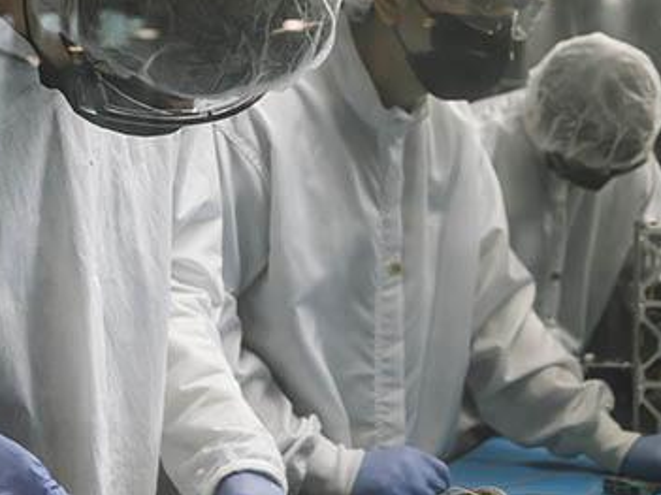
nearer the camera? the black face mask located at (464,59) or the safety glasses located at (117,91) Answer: safety glasses
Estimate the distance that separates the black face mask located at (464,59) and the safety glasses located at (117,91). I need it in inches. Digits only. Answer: 22.9
